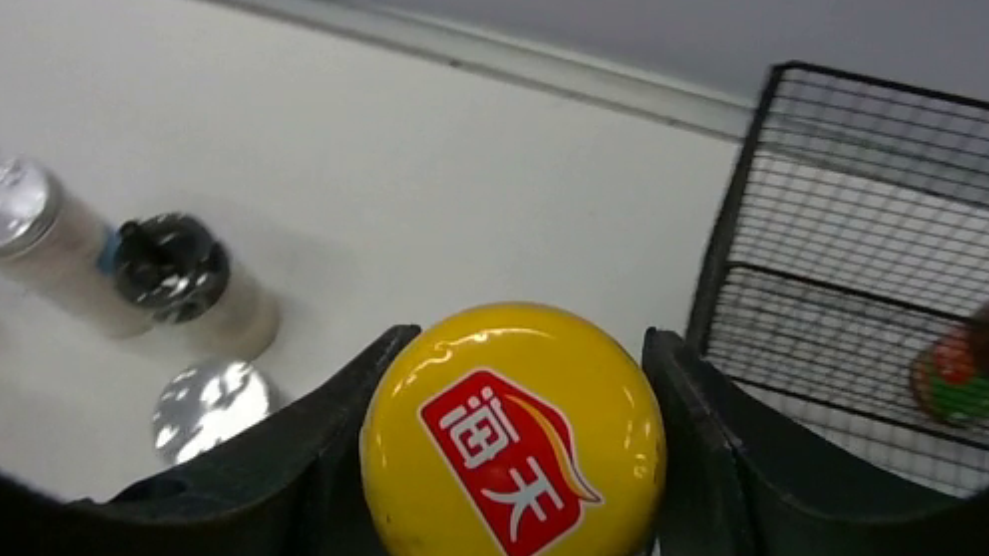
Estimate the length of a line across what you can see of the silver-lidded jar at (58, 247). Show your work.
True size ~ 5.5 cm
Endpoints: (33, 287), (85, 206)
Apparent size = sqrt((85 - 33)**2 + (287 - 206)**2) = 96 px
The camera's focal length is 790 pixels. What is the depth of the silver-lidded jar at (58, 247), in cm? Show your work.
Depth = focal length * true size / apparent size = 790 * 5.5 / 96 = 45.3 cm
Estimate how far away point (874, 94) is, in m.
0.559
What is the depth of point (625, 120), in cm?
61.0
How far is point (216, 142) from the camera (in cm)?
61.5
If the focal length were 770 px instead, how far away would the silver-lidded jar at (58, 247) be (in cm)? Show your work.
Depth = focal length * true size / apparent size = 770 * 5.5 / 96 = 44.1 cm
